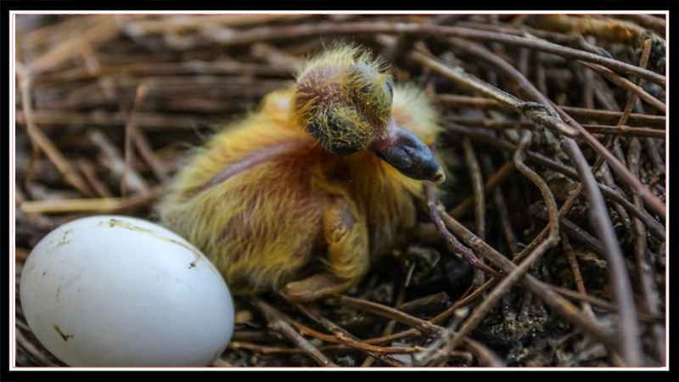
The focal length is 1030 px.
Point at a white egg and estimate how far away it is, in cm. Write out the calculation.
Location: (125, 295)
Edges: (21, 275), (232, 319)
Size in pixels = √((232 - 21)² + (319 - 275)²) = 216 px
True size ≈ 3.7 cm
Depth = focal length · true size / size in pixels = 1030 · 3.7 / 216 = 17.6 cm
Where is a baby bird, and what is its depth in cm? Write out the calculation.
Location: (310, 180)
Edges: (205, 251), (424, 98)
Size in pixels = √((424 - 205)² + (251 - 98)²) = 267 px
True size ≈ 5.3 cm
Depth = focal length · true size / size in pixels = 1030 · 5.3 / 267 = 20.4 cm
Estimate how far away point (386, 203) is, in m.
0.21
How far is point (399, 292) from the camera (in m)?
0.20
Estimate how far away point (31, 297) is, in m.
0.18
